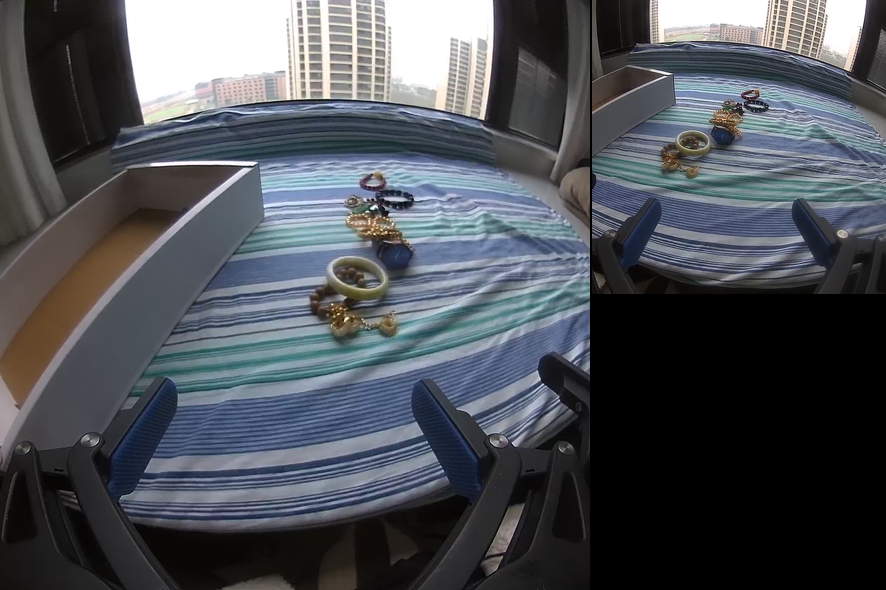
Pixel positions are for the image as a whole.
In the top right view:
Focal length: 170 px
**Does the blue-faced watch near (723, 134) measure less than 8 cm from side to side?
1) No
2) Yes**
2) Yes

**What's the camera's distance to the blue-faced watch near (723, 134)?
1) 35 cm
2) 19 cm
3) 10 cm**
1) 35 cm

